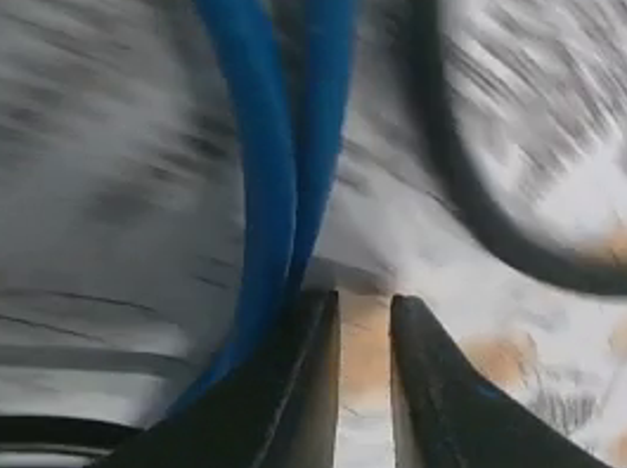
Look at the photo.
Query: The surface at column 557, row 294 nearer to the lens than the surface at column 450, row 429?
Options: No | Yes
Result: No
Query: The surface at column 479, row 443 — depth?
Options: 39 mm | 85 mm
Result: 85 mm
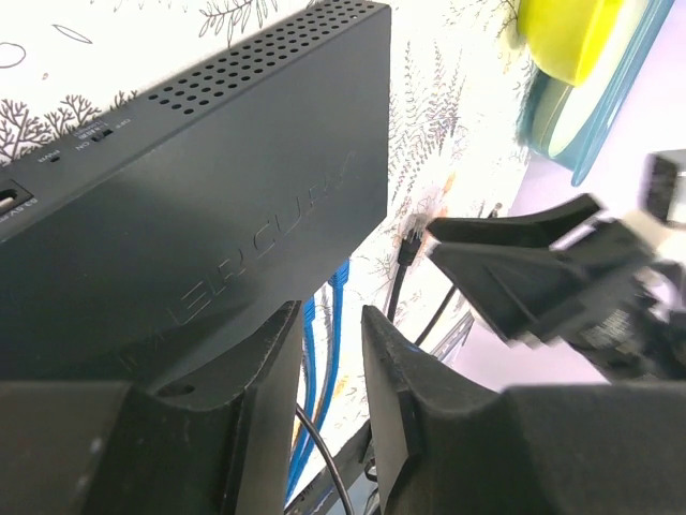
Query: The surface at column 596, row 172 nearer to the lens than the surface at column 491, row 367?
Options: No | Yes
Result: Yes
Query: The surface at column 441, row 119 — depth?
Options: 442 mm | 284 mm
Result: 284 mm
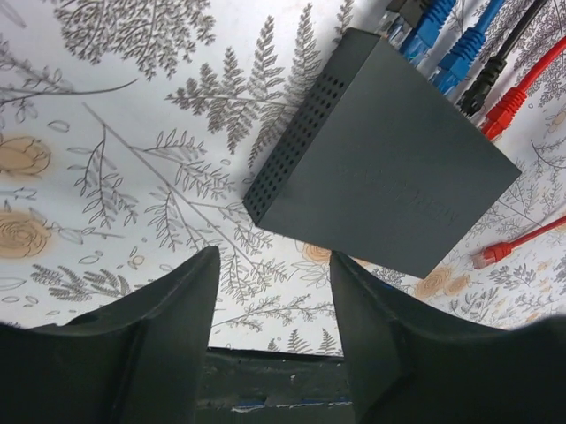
Query: The surface at column 386, row 399 nearer to the lens than the surface at column 214, row 164?
Options: Yes | No
Result: Yes
Query: The surface at column 451, row 63 — depth?
Options: 105 mm | 170 mm
Result: 170 mm
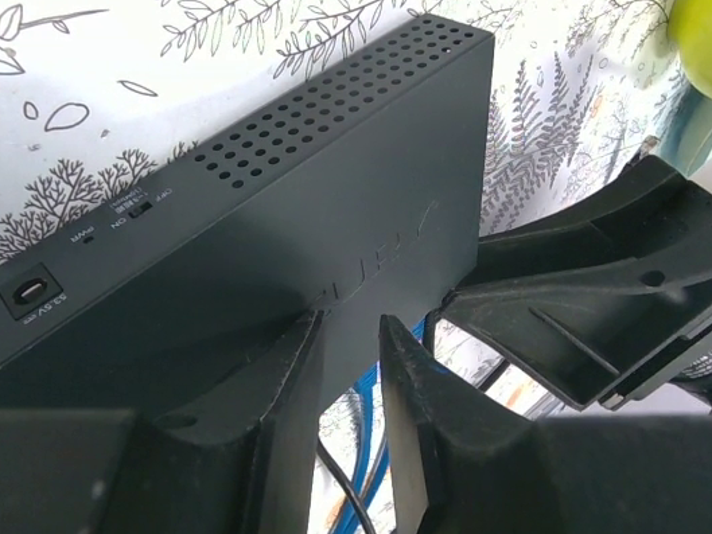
Query: The surface at column 172, row 10 nearer to the lens than the surface at column 277, row 300?
Options: Yes | No
Result: Yes
Query: The surface at column 516, row 46 — depth?
Options: 364 mm | 204 mm
Result: 204 mm
